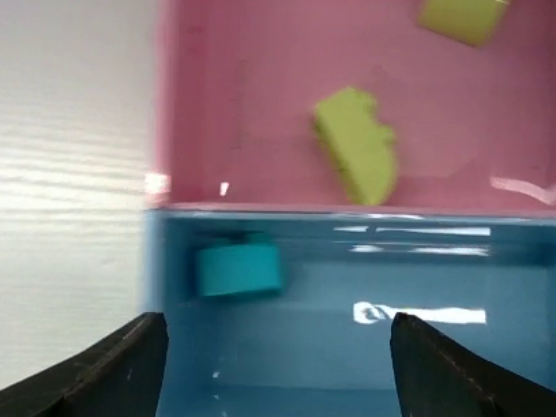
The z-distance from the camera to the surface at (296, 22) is 0.254 m.
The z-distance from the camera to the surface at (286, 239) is 0.226 m.
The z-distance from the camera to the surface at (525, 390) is 0.087 m.
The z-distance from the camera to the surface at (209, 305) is 0.235 m.
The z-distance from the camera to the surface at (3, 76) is 0.255 m.
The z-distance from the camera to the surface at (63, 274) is 0.243 m.
